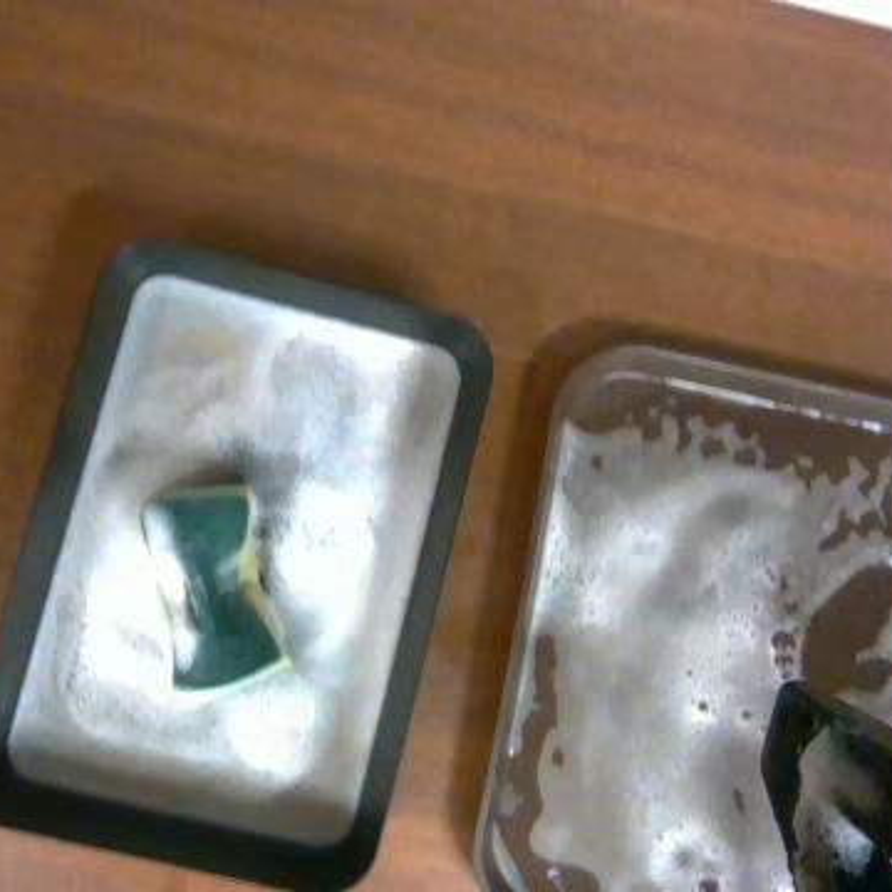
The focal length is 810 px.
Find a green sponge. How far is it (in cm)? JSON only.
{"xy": [201, 519], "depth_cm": 36.7}
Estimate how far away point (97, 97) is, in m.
0.417
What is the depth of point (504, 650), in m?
0.412
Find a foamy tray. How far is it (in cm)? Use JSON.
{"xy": [266, 380], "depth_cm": 40.8}
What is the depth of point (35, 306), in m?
0.405
